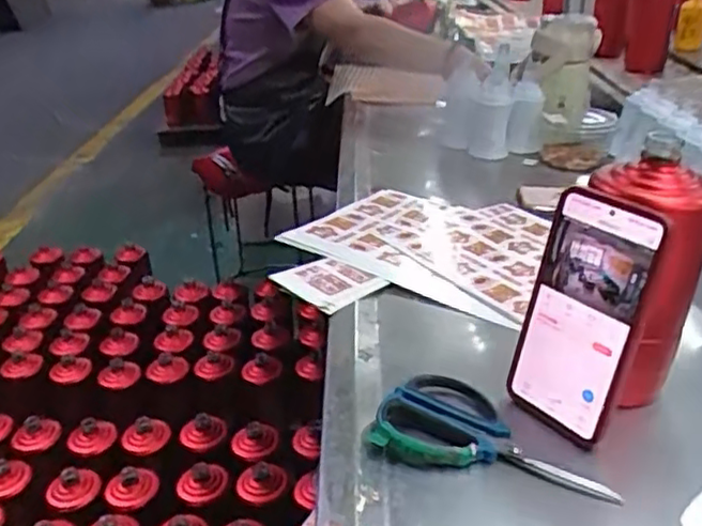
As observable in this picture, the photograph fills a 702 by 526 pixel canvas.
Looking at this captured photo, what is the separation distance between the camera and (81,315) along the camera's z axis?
4.747 feet

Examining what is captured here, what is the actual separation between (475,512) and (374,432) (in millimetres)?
85

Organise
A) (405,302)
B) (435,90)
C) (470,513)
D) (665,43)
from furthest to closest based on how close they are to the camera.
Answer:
1. (665,43)
2. (435,90)
3. (405,302)
4. (470,513)

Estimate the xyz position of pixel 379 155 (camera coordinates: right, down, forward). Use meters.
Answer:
(0.045, -0.171, 1.106)

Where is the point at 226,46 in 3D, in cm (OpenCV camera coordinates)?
(-27.9, -48.5, 154.6)

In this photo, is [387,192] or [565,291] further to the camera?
[387,192]

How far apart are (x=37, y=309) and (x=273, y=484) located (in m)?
0.742

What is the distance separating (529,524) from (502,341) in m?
0.218

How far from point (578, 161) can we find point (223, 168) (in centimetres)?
89.8

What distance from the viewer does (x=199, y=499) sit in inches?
39.73

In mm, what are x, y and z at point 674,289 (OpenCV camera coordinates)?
(225, 18, 492)

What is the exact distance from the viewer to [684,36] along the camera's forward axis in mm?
1718

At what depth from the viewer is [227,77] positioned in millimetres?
1553

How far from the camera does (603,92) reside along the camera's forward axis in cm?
124.3

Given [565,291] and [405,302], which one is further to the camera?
[405,302]

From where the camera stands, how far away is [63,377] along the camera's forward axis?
1303 mm

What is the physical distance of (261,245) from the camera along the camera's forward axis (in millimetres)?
2195

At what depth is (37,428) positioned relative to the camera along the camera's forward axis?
113.9cm

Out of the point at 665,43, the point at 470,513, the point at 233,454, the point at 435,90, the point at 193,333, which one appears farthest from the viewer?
the point at 665,43

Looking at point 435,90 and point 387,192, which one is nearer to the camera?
point 387,192

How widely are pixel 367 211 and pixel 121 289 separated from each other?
926 mm

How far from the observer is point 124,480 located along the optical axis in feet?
3.345

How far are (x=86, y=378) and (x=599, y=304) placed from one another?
1.084 meters
